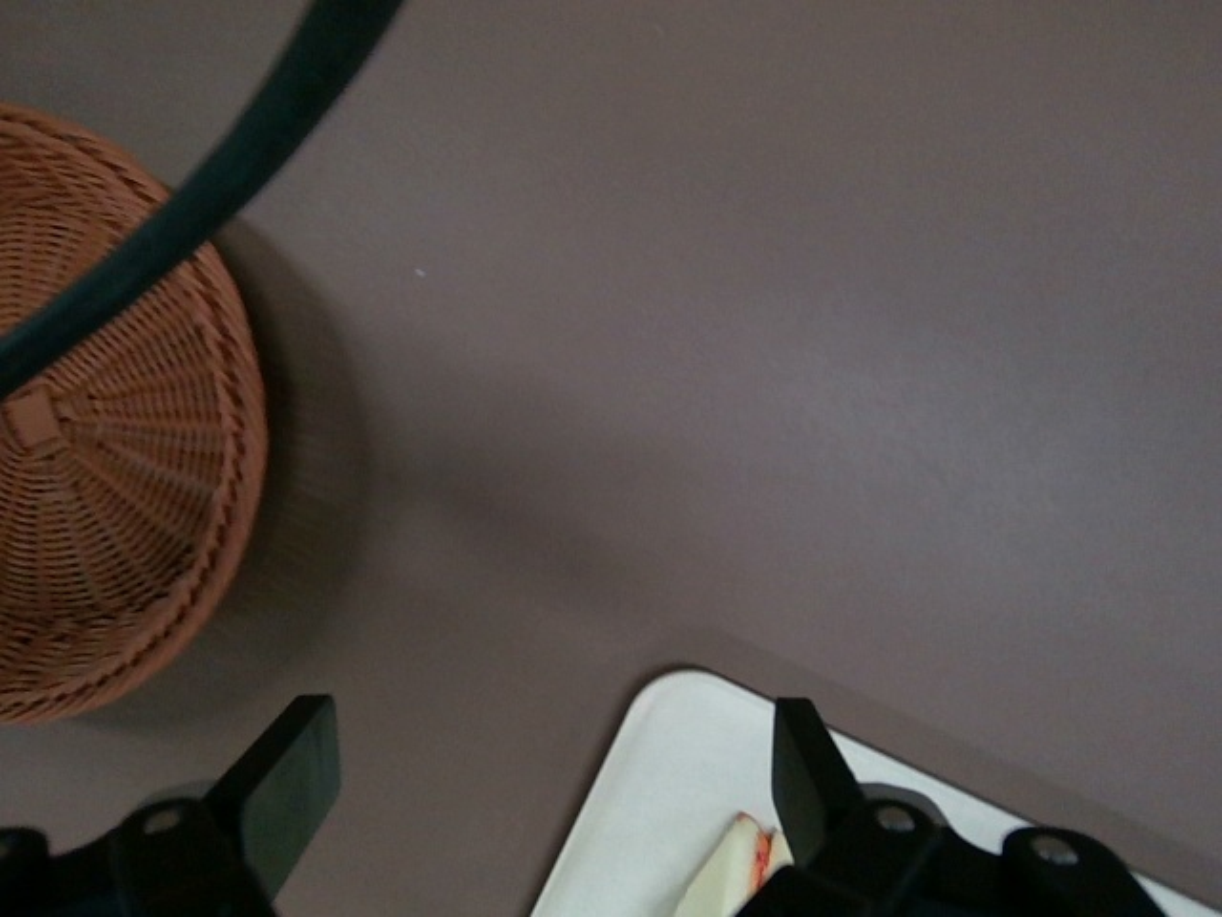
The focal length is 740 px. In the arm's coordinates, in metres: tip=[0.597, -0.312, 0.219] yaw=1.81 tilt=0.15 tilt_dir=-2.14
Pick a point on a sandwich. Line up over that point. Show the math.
Sandwich: pixel (736, 870)
Where the gripper would land: (635, 548)
Error right in the picture ≈ 0.051 m
Error up in the picture ≈ -0.166 m
Picture right, in the arm's axes = (cos(yaw), sin(yaw)) = (cos(1.81), sin(1.81)) = (-0.237, 0.972)
Picture up, in the arm's axes = (-sin(yaw), cos(yaw)) = (-0.972, -0.237)
Move = error right × picture right + error up × picture up = 0.051 × (-0.237, 0.972) + (-0.166) × (-0.972, -0.237) = (0.149, 0.089) m
New position = tip + move = (0.597, -0.312) + (0.149, 0.089) = (0.746, -0.223) m
Distance to move = √(0.149² + 0.089²) = 0.174 m
Lined up to begin with (within 0.02 m)? 0.174 ≥ 0.02, so no
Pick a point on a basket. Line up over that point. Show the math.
Basket: pixel (115, 497)
Where the gripper would land: (635, 548)
Error right in the picture ≈ -0.269 m
Error up in the picture ≈ 0.028 m
Picture right, in the arm's axes = (cos(yaw), sin(yaw)) = (cos(1.81), sin(1.81)) = (-0.237, 0.972)
Picture up, in the arm's axes = (-sin(yaw), cos(yaw)) = (-0.972, -0.237)
Move = error right × picture right + error up × picture up = -0.269 × (-0.237, 0.972) + 0.028 × (-0.972, -0.237) = (0.037, -0.268) m
New position = tip + move = (0.597, -0.312) + (0.037, -0.268) = (0.634, -0.580) m
Distance to move = √(0.037² + (-0.268)²) = 0.271 m
Lined up to begin with (within 0.02 m)? 0.271 ≥ 0.02, so no
